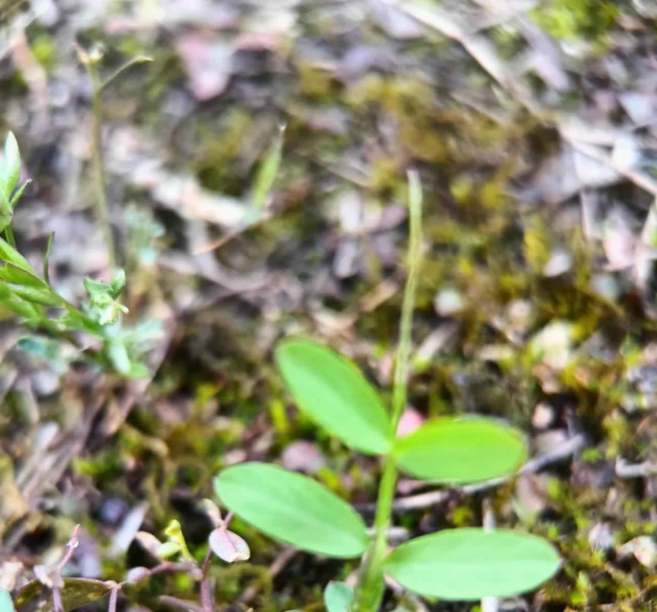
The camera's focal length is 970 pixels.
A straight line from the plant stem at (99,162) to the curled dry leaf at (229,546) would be 5.0 centimeters long.
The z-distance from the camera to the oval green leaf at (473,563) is 7.2 centimeters.
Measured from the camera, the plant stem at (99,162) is 11.1 centimeters away.
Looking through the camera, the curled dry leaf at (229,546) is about 8.4 centimeters away.
